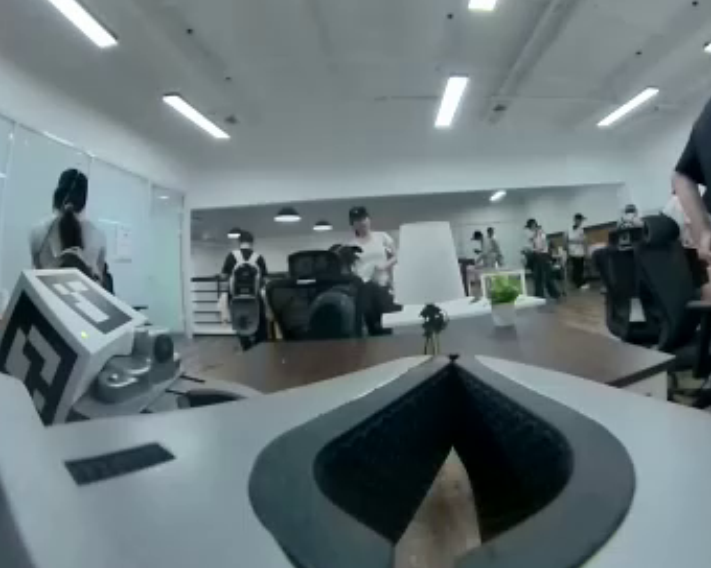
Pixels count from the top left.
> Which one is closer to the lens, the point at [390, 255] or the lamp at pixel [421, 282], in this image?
The lamp at pixel [421, 282]
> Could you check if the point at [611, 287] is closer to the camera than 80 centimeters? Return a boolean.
False
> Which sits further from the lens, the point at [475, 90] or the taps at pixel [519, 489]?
Not in view
